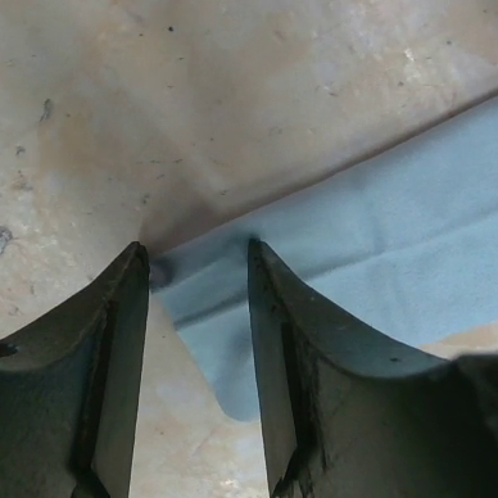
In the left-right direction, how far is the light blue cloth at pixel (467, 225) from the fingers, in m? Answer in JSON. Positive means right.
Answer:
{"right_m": 0.079}
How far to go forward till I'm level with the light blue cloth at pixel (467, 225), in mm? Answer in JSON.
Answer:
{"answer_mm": 6}
